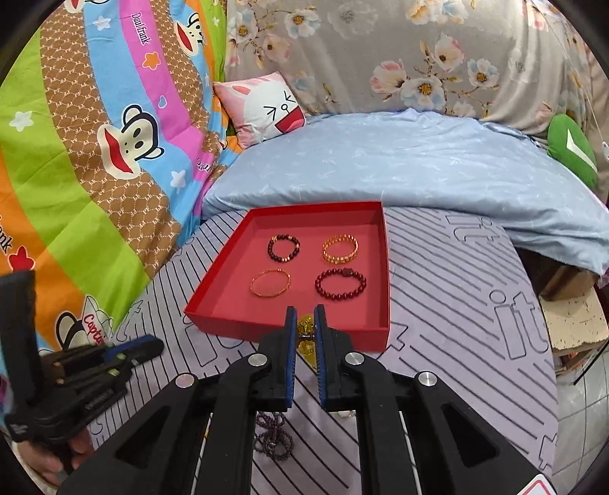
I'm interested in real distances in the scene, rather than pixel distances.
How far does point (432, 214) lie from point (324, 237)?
0.210m

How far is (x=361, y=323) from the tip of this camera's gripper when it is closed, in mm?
152

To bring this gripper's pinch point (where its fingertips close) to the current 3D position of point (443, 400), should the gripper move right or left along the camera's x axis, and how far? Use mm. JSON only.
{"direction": "right", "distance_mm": 38}

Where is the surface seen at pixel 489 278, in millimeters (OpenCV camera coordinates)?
(258, 32, 258)

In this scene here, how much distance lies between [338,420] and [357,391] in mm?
169

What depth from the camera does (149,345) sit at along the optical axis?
162 mm

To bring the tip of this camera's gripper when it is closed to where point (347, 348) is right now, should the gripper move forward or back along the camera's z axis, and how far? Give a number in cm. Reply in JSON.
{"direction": "back", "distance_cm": 4.8}

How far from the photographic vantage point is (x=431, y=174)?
1.463 ft

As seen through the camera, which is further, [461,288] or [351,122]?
[351,122]

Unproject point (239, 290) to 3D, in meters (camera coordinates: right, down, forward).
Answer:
(-0.100, 0.051, 0.343)

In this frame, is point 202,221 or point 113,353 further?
point 202,221

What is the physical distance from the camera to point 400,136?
687 mm

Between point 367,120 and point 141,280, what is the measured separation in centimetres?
102.1

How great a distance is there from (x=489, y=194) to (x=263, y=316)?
1.571ft

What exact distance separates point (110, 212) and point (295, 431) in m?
0.495

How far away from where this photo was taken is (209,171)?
632 millimetres

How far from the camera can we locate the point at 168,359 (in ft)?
0.874

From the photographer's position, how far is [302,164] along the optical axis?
597mm

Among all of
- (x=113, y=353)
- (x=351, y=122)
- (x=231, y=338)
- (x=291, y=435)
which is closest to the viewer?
(x=113, y=353)

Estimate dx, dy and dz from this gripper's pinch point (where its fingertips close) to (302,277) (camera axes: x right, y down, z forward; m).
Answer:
(-0.006, -0.006, 0.210)

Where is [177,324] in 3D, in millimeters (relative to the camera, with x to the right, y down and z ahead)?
(-197, 104, 312)

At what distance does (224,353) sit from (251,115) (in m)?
0.899

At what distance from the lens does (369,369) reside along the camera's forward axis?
67 mm

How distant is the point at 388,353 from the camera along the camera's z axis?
0.226m

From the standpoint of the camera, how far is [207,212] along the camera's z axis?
59.1 cm

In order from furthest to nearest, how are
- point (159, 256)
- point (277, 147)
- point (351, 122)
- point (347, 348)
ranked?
point (351, 122), point (277, 147), point (159, 256), point (347, 348)

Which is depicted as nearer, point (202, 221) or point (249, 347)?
point (249, 347)
